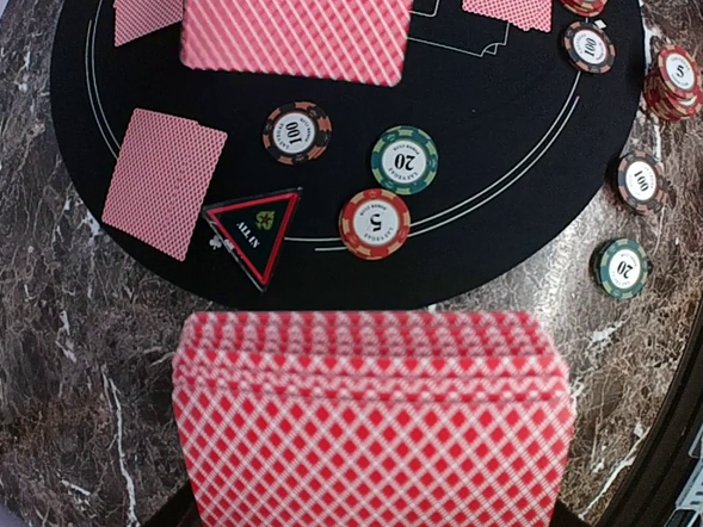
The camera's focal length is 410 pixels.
Input: Find the depth of the point at (39, 403). Report lengths in metres. Number only.
Output: 0.293
Input: Is the triangular marker located at (258, 229) less than 0.1 m away from where the picture was taken?
Output: Nope.
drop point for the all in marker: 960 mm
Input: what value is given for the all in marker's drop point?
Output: the drop point is given as 960 mm.
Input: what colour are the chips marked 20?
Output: they're green with white centres.
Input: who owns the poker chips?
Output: can't tell from the photo
Input: please estimate depth for the point at (16, 280)
Report lengths in metres. Number only.
Output: 0.284
Input: What's the depth to the point at (421, 273) in metres? Number only.
Output: 0.248
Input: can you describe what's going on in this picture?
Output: it's a top-down view of a card game setup, with a dark rounded mat on a marbled surface. patterned playing cards lie face down, and poker chips are scattered on and beside the mat along with an all in marker. a stack of cards fills the bottom of the view, close to the camera.
